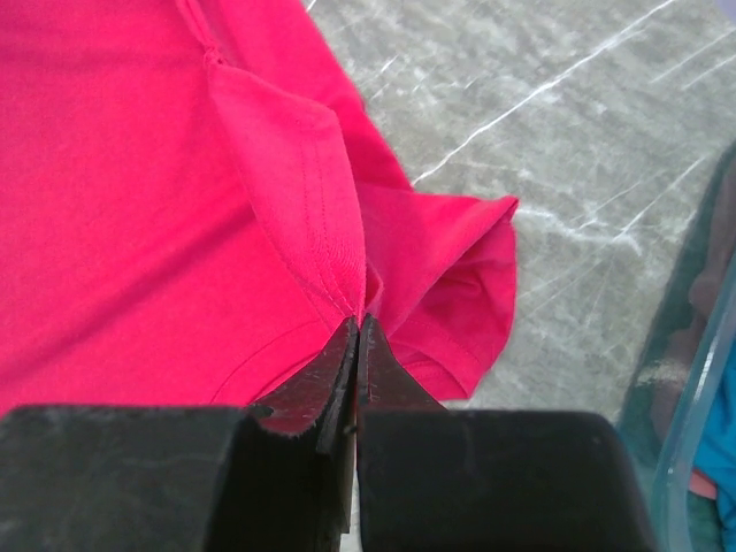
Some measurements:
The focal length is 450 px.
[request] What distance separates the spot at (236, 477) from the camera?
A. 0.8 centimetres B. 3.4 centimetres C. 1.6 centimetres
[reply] B
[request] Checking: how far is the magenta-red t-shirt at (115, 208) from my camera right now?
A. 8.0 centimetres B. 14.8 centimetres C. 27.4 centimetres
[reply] C
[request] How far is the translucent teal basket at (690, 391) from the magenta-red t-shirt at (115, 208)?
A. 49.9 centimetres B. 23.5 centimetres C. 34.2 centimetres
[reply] C
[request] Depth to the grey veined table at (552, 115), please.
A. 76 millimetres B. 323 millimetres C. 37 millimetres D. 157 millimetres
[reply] B
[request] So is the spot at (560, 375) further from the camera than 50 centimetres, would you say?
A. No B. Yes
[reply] A
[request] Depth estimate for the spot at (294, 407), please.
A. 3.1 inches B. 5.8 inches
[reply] A
